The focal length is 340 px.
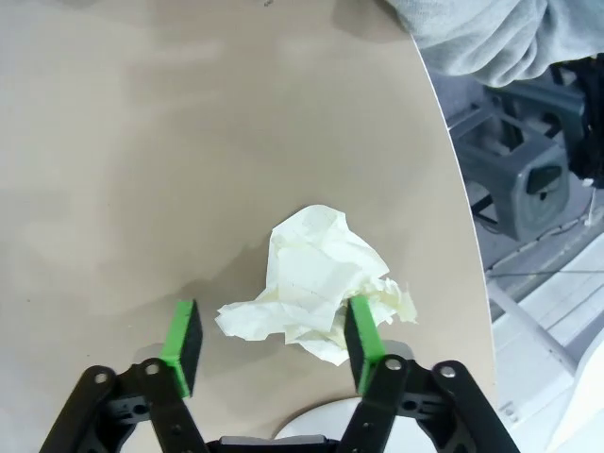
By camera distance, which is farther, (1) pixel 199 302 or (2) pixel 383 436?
(1) pixel 199 302

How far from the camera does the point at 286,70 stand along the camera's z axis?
0.378 feet

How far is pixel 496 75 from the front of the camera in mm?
141

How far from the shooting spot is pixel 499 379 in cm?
131.7

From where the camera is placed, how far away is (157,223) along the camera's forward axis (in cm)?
13.1

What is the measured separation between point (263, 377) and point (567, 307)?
72.55 inches

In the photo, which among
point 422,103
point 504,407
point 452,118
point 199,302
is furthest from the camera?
point 504,407

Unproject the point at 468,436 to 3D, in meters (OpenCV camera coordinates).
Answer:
(0.044, 0.053, 0.072)

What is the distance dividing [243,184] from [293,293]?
5.0cm

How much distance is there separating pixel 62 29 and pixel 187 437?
140 mm

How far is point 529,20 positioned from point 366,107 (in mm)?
95

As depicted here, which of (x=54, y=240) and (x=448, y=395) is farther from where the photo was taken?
(x=54, y=240)

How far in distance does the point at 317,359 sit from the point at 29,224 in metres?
0.163

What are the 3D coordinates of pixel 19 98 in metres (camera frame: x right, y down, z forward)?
(-0.111, -0.053, 0.093)

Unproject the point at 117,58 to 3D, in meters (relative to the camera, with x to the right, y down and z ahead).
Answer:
(-0.066, -0.063, 0.099)

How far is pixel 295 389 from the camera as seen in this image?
0.194 meters

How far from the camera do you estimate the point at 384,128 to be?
0.133 metres

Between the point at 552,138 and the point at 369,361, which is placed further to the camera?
the point at 552,138

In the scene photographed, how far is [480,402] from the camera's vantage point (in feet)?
0.270

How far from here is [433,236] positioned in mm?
164

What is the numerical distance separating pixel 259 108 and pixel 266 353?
4.84 inches

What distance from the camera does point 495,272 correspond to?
1.502 metres

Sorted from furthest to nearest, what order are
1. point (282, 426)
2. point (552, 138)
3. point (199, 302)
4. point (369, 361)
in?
point (552, 138), point (282, 426), point (199, 302), point (369, 361)
